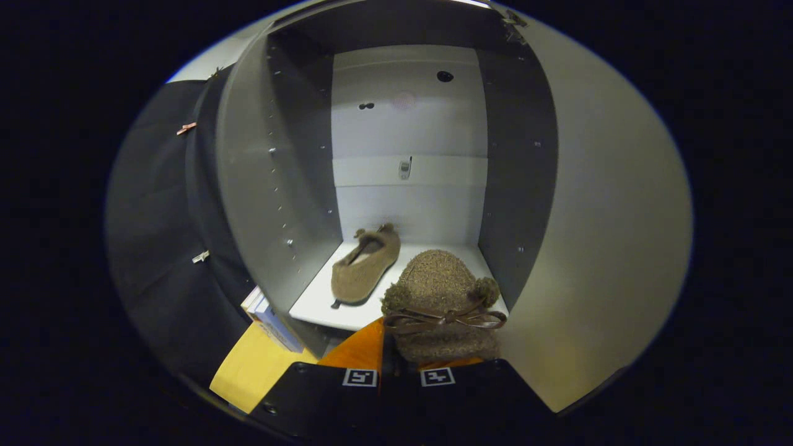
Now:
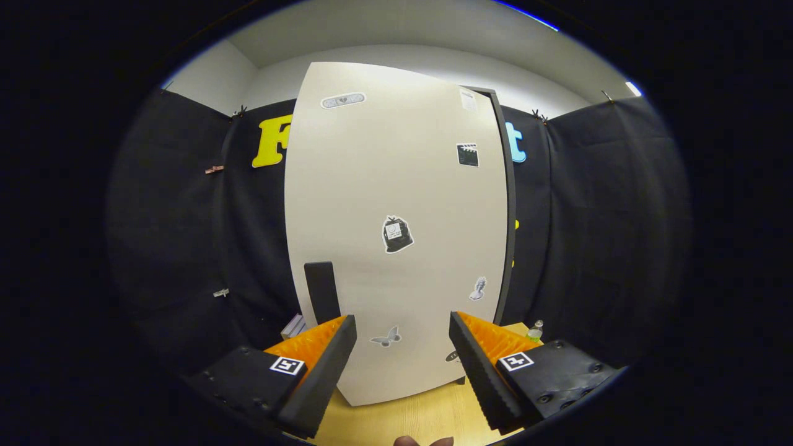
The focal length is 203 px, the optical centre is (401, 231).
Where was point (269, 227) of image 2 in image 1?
hidden
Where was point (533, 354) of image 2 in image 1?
on the gripper
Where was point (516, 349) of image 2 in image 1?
on the gripper
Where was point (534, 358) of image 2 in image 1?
on the gripper
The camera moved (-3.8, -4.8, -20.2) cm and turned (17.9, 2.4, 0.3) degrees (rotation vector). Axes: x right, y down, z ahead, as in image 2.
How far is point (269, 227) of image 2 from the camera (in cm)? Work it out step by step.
Same point in image 1: hidden, so can't triangulate
Estimated depth ≈ 76.0 cm
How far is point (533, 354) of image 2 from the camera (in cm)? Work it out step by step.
Same point in image 1: it moves with the camera, so can't triangulate
Estimated depth ≈ 6.5 cm
